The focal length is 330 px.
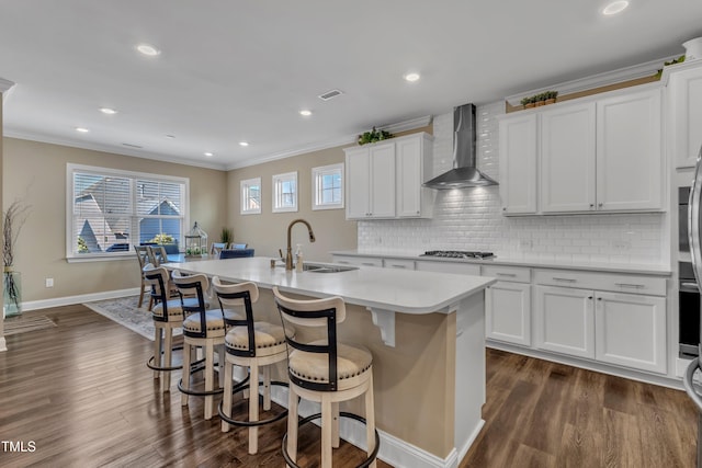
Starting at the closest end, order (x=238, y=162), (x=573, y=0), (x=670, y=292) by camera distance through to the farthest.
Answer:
(x=573, y=0), (x=670, y=292), (x=238, y=162)

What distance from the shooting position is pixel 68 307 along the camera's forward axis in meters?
5.32

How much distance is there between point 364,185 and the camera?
4773 mm

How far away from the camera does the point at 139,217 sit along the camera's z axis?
6324 millimetres

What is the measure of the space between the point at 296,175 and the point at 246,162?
1.67 meters

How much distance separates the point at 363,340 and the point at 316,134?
4005mm

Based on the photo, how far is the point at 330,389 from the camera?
1508mm

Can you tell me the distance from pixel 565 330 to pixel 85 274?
6966 mm

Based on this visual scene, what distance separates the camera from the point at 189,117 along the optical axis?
14.4 ft

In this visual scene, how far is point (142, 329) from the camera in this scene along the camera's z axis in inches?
164

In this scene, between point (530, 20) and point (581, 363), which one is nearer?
point (530, 20)

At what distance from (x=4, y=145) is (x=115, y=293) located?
9.01 feet

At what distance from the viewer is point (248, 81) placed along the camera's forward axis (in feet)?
11.0

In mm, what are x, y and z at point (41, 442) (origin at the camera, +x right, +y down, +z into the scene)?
(-1829, 1230, 1978)

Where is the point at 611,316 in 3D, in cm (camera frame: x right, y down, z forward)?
(218, 69, 280)

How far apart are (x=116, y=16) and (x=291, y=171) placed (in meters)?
4.02

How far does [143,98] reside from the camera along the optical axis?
373cm

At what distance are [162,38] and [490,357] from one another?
396cm

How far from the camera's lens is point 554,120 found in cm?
329

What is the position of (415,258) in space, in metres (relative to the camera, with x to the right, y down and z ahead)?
(0.75, 0.28, 3.91)

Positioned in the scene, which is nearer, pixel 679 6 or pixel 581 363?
pixel 679 6

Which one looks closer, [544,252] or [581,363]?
[581,363]

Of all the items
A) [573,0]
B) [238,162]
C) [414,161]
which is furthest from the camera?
[238,162]
